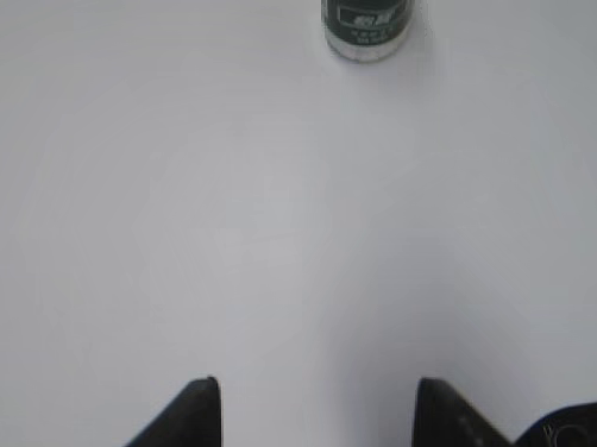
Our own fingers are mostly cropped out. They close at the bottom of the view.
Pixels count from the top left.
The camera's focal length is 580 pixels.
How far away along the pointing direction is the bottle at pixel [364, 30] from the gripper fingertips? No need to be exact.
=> 11 inches.
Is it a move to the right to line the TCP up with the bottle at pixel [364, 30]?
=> Yes.
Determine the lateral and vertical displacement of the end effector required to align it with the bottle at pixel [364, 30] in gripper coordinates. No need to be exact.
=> Right: 1 inch, up: 3 inches.
